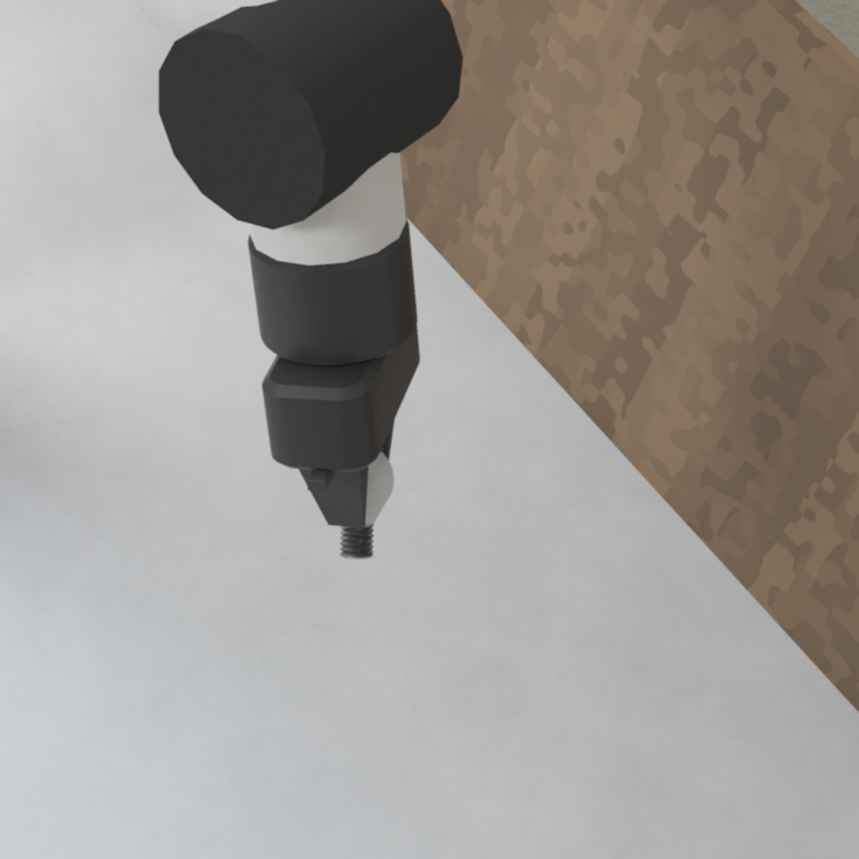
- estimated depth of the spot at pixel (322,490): 99.5 cm
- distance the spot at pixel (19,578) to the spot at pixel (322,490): 31.7 cm
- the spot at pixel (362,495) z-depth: 102.6 cm
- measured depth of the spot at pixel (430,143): 147.7 cm
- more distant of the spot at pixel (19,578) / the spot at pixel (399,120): the spot at pixel (19,578)
